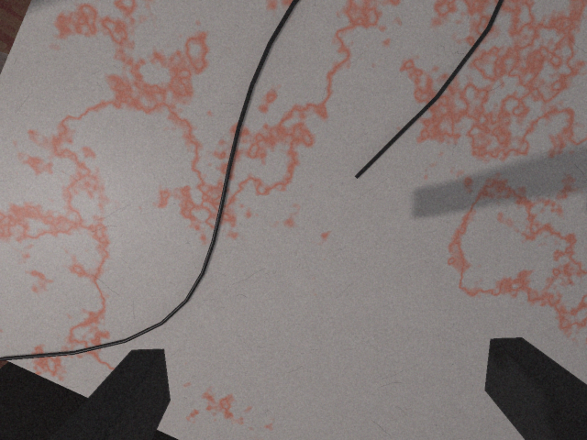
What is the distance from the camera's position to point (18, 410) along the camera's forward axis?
48.8 cm

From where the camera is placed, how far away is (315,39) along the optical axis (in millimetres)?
225

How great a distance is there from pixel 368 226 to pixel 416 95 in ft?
0.335

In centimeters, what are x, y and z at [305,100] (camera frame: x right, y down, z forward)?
(0.9, -8.6, 23.4)

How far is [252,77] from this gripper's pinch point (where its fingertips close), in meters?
0.198

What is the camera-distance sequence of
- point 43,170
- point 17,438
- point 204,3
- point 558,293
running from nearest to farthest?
point 204,3, point 43,170, point 558,293, point 17,438

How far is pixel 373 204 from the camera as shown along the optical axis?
25.3 cm

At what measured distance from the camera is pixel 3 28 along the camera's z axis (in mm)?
758

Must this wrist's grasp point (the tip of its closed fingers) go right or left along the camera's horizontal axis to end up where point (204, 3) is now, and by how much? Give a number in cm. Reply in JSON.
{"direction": "left", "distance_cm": 7.0}

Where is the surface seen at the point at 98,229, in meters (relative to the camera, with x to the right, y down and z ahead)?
(-0.149, 0.007, 0.249)

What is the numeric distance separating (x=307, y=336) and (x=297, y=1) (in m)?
0.252

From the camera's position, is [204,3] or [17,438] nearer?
[204,3]

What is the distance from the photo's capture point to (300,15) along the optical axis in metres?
0.221

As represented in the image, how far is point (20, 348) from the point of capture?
26.9 cm

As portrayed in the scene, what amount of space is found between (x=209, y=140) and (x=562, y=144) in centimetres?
26.5

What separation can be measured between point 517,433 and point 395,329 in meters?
0.166

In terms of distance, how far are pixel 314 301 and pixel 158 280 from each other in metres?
0.127

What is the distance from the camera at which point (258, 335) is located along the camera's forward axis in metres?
0.274

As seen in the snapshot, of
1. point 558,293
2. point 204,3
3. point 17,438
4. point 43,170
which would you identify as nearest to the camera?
point 204,3

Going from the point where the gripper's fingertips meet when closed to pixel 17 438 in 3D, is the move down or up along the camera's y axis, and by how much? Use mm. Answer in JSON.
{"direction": "down", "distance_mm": 260}

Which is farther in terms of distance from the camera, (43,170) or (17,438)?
(17,438)

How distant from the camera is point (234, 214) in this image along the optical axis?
0.250 meters

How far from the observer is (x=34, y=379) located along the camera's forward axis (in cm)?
53.9

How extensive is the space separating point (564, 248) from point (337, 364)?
21.1cm

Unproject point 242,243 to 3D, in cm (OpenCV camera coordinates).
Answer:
(-4.0, 1.8, 25.6)

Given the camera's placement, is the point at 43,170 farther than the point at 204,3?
Yes

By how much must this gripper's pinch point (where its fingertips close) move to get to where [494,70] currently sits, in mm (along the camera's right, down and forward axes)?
(134, -154, 132)
